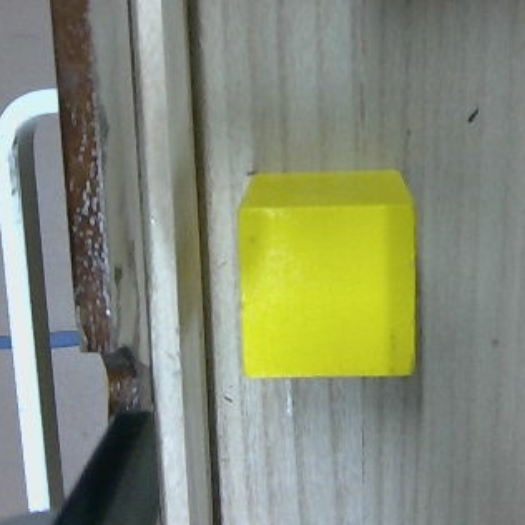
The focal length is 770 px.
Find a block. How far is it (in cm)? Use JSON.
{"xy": [326, 238], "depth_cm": 21.4}
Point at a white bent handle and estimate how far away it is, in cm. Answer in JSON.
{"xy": [12, 145], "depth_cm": 22.5}
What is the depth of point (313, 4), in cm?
24.6
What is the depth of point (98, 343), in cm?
19.5
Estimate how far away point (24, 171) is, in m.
0.23
